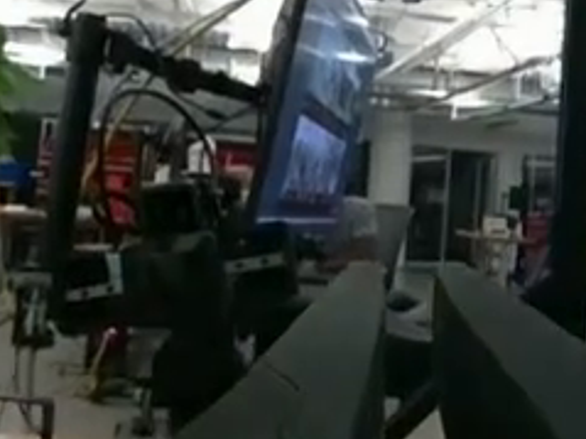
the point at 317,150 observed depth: 128 centimetres
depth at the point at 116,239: 62 centimetres
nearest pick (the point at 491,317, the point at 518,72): the point at 491,317
